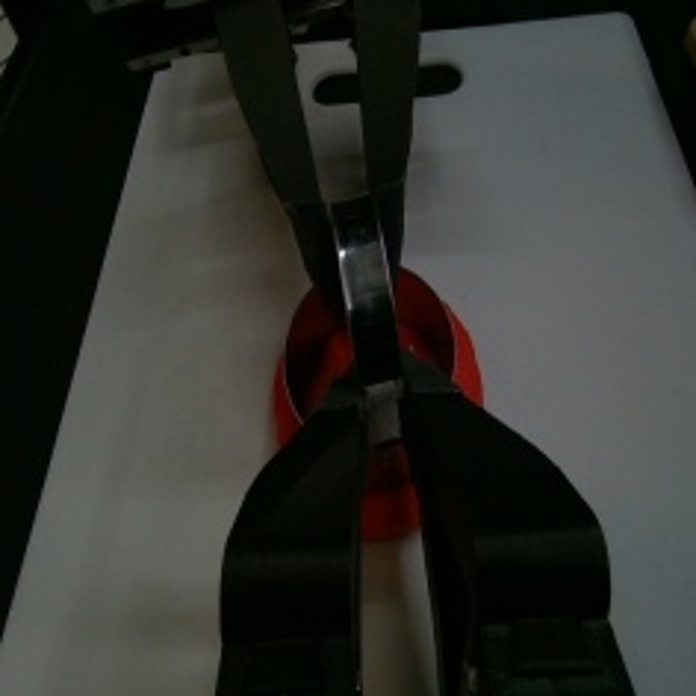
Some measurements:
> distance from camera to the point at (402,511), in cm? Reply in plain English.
The depth of the point at (402,511) is 14cm.
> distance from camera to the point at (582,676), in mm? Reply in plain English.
Looking through the camera, the point at (582,676) is about 65mm away.
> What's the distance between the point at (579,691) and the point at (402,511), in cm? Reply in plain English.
The distance from the point at (579,691) to the point at (402,511) is 8cm.
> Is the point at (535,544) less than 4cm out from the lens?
no
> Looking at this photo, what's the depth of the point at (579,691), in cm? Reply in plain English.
Relative to the camera, the point at (579,691) sits at a depth of 6cm.
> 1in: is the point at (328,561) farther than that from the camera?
yes
